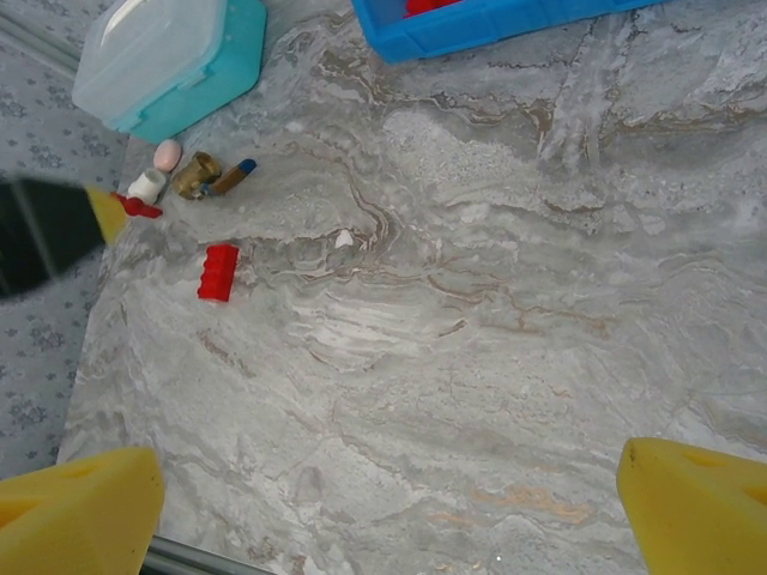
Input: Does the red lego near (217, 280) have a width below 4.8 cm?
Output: yep
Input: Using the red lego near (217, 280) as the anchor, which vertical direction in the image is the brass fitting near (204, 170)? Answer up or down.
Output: up
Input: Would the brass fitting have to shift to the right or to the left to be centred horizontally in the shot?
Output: right
